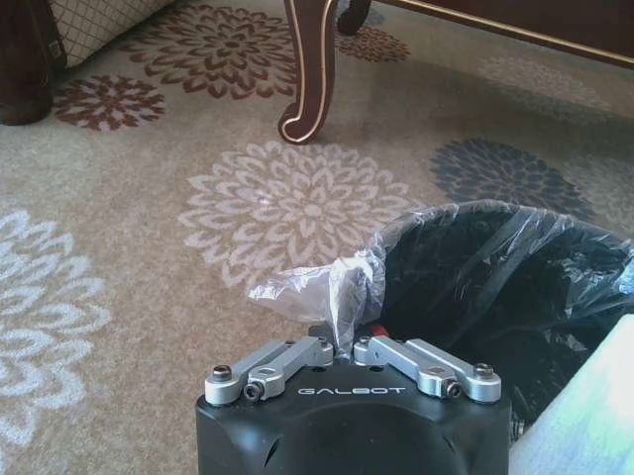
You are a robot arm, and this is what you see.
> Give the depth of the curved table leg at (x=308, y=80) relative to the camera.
74.2 centimeters
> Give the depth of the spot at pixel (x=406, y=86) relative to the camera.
112.6 centimeters
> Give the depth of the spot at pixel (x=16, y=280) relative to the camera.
52.2 centimeters
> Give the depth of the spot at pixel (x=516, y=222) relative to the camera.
23.4 centimeters
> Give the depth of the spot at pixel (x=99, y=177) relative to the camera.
67.5 centimeters
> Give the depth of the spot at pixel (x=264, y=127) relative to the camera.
86.6 centimeters
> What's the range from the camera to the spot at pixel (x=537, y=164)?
96.8 centimeters
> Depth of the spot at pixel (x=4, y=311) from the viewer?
49.2 centimeters
